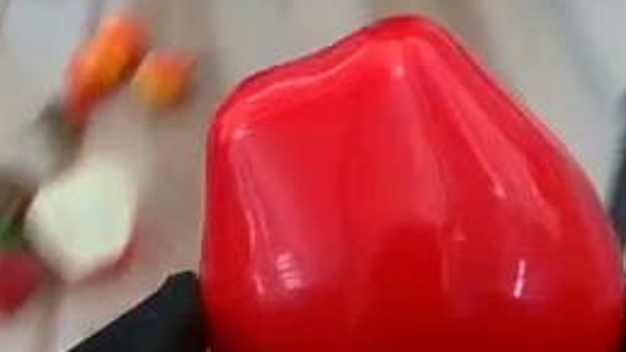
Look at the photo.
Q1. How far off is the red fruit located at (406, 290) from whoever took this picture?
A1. 83 mm

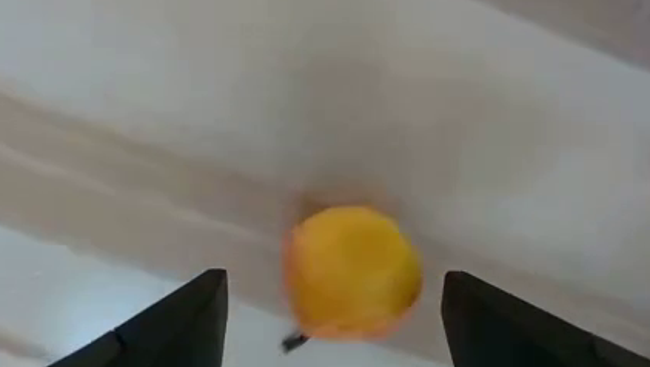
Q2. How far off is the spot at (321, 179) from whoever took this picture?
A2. 122 mm

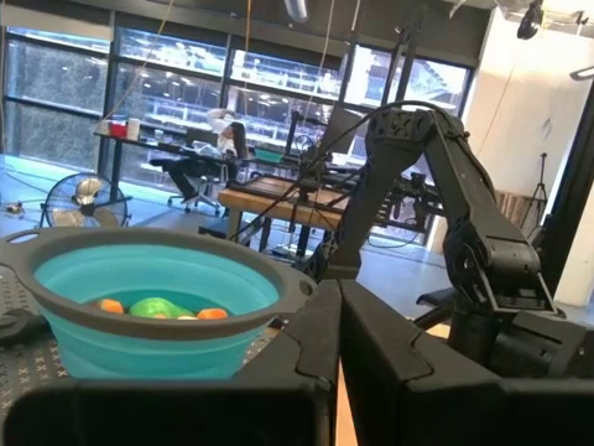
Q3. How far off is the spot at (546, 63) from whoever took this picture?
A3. 3696 mm

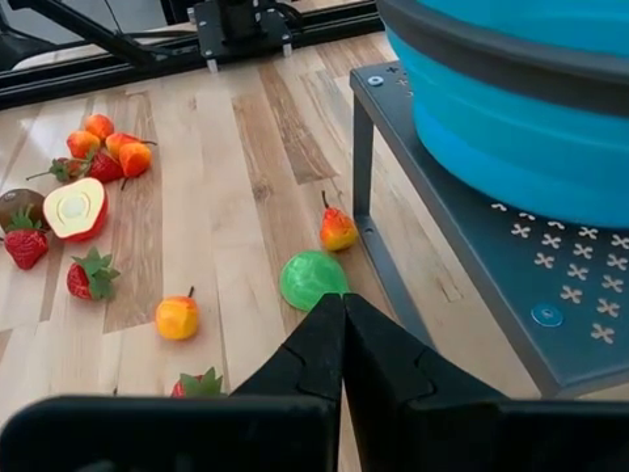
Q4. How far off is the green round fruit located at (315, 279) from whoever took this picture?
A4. 311 mm

